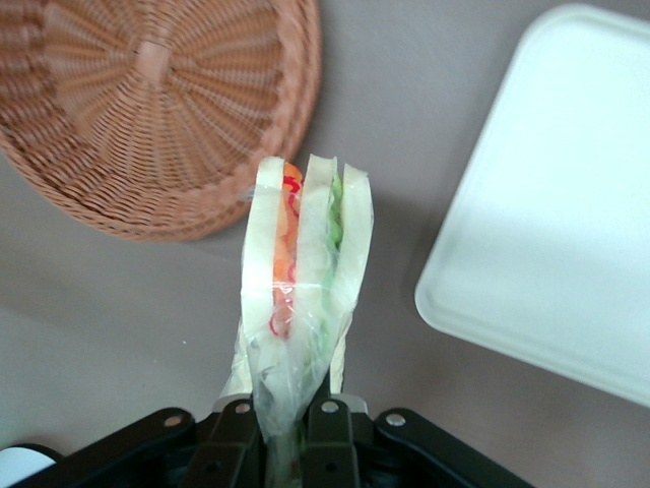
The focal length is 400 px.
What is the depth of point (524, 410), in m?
0.377
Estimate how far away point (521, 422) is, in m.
0.382
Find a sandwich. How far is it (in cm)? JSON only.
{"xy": [305, 275], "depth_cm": 14.5}
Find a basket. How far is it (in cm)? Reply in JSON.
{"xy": [152, 112], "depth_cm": 34.1}
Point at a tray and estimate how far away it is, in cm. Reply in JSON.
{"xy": [548, 214], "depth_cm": 31.7}
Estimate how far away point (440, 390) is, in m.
0.388
